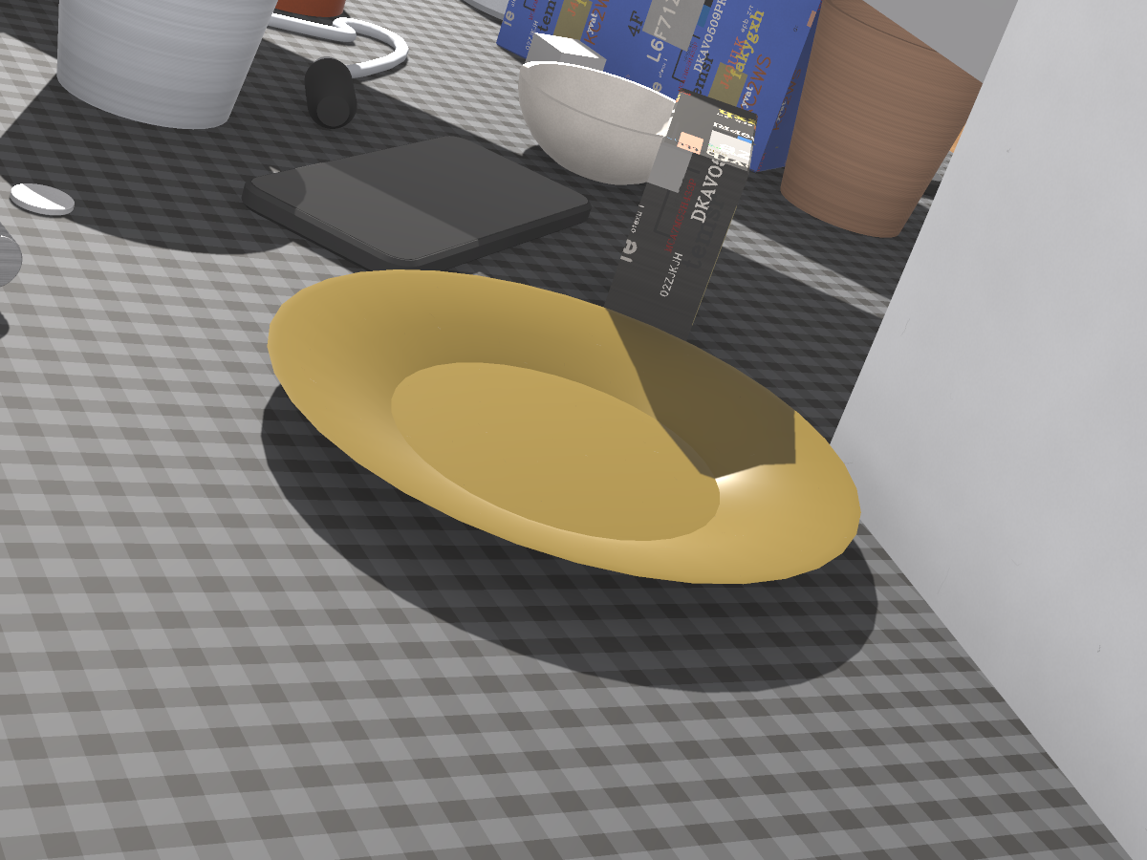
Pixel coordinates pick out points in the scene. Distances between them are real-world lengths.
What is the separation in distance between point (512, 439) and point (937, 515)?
0.118 metres

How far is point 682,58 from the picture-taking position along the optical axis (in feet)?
2.735

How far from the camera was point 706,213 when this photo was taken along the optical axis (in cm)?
54.7

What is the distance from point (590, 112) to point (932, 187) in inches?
8.12

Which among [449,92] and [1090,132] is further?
[449,92]

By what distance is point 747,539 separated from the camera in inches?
18.16

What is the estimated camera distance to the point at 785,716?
41.1cm

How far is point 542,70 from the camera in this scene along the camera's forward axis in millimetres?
756

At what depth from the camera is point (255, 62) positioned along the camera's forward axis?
734mm

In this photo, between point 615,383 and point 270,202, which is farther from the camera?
point 270,202

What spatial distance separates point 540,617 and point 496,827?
0.081 m

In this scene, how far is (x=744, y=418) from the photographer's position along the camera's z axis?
0.529 metres

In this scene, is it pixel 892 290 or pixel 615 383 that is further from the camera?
pixel 892 290

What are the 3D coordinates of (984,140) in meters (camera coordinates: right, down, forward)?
(0.113, -0.079, 0.489)

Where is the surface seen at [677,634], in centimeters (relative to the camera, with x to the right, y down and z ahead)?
(2.5, 4.9, 42.9)

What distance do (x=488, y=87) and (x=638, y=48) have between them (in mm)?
81

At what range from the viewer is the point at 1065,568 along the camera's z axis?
0.436 metres
